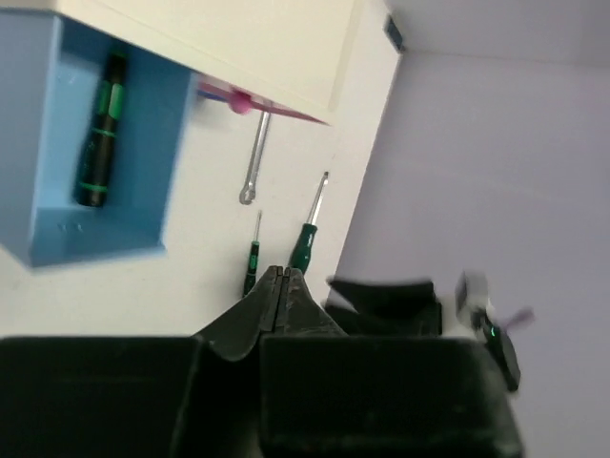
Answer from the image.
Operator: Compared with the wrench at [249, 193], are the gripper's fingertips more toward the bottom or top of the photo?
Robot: Bottom.
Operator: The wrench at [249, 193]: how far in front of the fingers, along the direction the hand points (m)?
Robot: 0.287 m.
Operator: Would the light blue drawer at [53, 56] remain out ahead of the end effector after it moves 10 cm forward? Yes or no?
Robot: No.
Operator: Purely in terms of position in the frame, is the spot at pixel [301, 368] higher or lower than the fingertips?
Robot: Lower.
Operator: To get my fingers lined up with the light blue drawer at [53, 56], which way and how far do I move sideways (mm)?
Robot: 96 mm to the left.
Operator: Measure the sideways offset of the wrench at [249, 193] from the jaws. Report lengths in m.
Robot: 0.064 m to the left.
